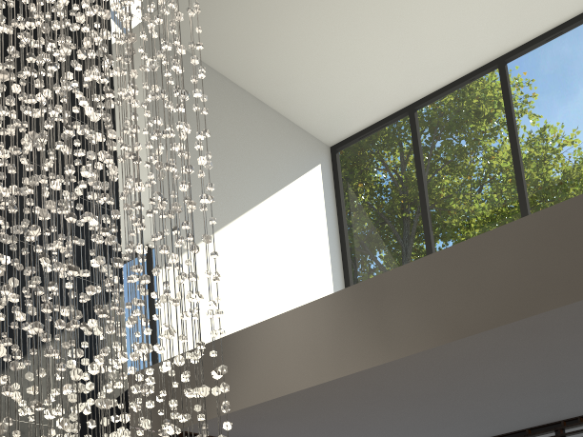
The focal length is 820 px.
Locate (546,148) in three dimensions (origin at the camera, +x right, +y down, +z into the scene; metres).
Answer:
(2.01, -0.52, 6.86)

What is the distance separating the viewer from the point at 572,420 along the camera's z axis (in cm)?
586

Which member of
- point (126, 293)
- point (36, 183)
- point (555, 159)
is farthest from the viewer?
point (555, 159)

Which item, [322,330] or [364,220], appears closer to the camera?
[322,330]

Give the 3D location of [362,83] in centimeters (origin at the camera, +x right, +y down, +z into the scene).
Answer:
(61, -109, 758)

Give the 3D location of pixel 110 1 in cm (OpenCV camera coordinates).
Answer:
(-127, -146, 654)

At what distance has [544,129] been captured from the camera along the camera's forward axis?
6.94m

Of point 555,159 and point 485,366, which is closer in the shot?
point 485,366

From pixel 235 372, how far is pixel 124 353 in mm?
1951

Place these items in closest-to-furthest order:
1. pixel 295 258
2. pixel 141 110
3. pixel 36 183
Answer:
1. pixel 36 183
2. pixel 141 110
3. pixel 295 258

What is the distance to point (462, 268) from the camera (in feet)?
13.9

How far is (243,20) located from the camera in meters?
6.83

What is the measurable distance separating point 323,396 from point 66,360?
5.68 ft

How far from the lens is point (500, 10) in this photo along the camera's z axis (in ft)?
22.9

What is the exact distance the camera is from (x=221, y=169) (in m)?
6.84

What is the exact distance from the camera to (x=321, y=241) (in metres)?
7.64

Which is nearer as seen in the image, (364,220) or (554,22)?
(554,22)

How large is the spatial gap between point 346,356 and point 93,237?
151cm

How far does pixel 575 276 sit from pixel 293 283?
137 inches

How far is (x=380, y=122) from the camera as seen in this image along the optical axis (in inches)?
317

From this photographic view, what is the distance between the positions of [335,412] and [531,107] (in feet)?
10.7

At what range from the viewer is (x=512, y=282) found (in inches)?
159

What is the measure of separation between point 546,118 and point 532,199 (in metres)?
0.65
